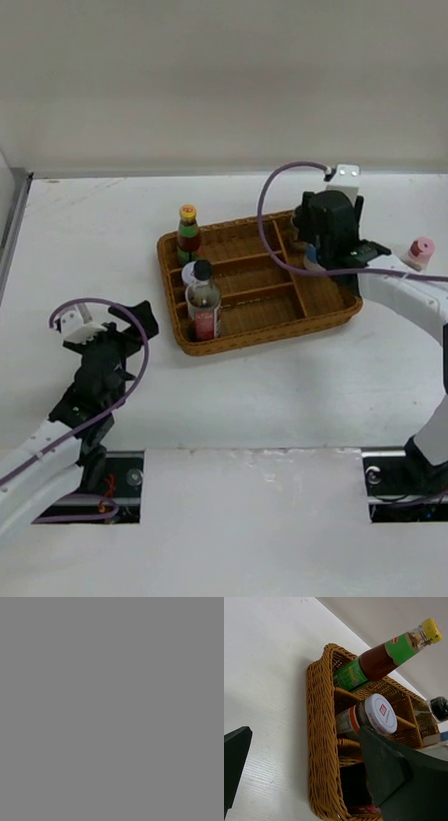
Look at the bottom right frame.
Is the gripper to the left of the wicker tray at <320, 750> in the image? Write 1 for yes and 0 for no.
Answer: 1
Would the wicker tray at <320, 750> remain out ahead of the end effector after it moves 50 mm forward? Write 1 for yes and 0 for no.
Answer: 0
